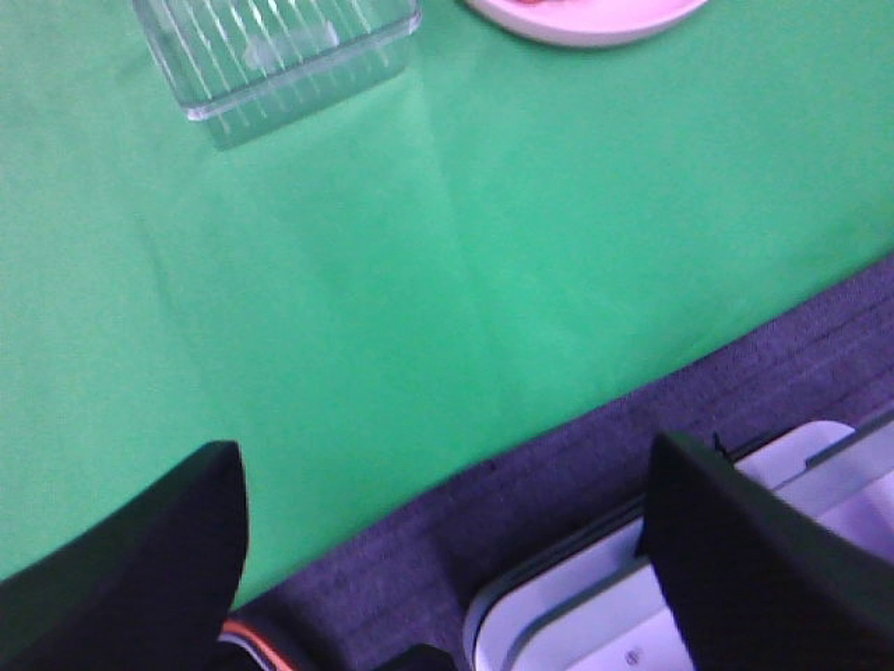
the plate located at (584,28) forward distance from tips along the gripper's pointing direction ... 32 cm
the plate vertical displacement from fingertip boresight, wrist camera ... 8 cm up
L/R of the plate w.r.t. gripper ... right
